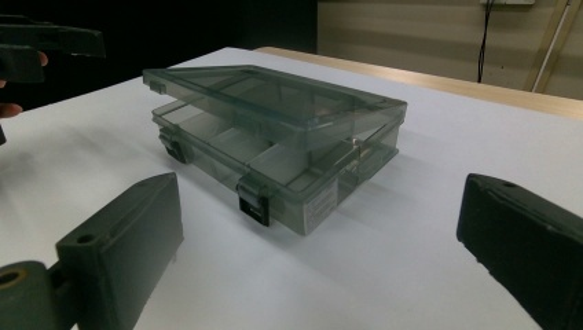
Relative to the camera, the box @ [275, 129] sits at a depth of 16.6 centimeters.
Relative to the camera, the point at [205, 164] sits at a depth of 25.0 centimeters.
The distance of the point at [261, 286] from the box @ [275, 129] is about 9.0 centimeters.
The depth at the point at [267, 312] is 15.8 centimeters.
